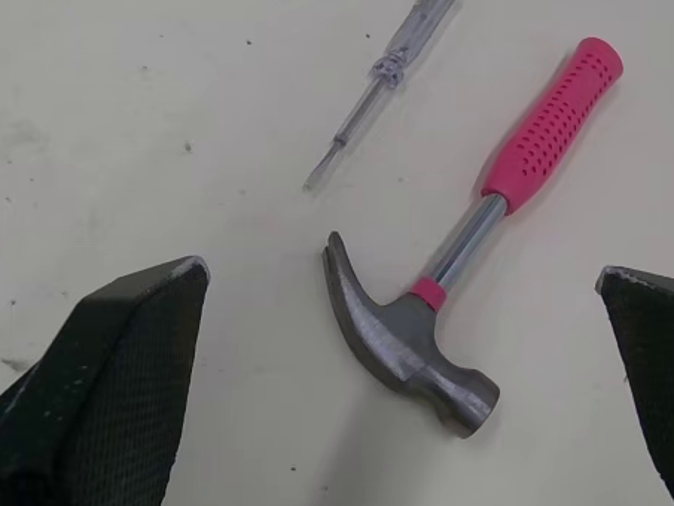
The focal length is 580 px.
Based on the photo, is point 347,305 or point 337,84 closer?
point 347,305

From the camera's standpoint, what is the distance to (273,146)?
21.4cm

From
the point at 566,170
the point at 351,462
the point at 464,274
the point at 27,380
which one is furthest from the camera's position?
the point at 566,170

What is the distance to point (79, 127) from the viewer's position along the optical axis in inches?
8.01

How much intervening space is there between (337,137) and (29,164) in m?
0.10

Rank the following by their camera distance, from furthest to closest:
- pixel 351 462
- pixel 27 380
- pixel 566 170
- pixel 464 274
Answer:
1. pixel 566 170
2. pixel 464 274
3. pixel 351 462
4. pixel 27 380

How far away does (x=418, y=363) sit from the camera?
0.586 ft

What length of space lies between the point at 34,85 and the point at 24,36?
0.02 meters

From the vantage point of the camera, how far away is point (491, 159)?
0.751 ft

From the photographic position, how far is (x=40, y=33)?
21.5 centimetres

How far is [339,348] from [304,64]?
114 mm

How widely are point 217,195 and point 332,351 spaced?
0.07m

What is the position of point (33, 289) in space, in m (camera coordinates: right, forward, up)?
(-0.092, 0.180, -0.011)

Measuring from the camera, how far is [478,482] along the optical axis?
179 millimetres

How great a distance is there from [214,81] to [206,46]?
0.02 metres

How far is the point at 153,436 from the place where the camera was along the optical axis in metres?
0.08

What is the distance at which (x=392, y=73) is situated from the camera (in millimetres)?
232

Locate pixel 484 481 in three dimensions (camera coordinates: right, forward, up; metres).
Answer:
(0.046, 0.180, -0.071)

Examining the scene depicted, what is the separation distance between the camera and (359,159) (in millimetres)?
219

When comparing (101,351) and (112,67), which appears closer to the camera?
(101,351)

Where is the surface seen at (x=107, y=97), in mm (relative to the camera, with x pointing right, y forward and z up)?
(-81, 209, 55)

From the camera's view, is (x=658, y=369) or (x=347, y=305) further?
(x=347, y=305)

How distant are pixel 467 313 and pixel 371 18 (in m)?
0.13
